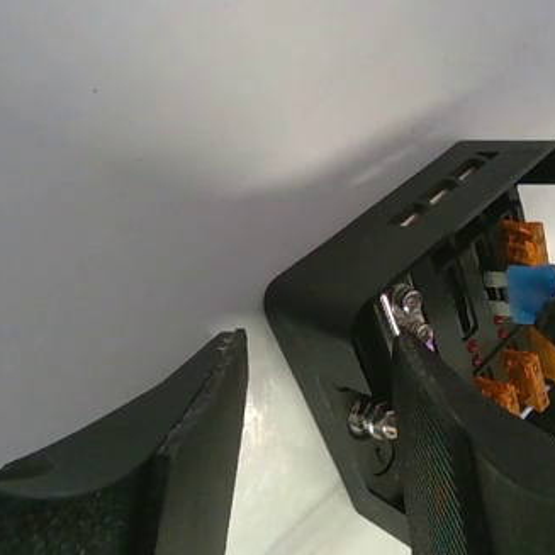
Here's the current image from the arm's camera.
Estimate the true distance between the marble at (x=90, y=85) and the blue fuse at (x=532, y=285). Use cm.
roughly 11.1cm

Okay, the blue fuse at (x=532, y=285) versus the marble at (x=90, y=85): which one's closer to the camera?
the marble

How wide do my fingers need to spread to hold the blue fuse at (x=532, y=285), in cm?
roughly 1.1cm

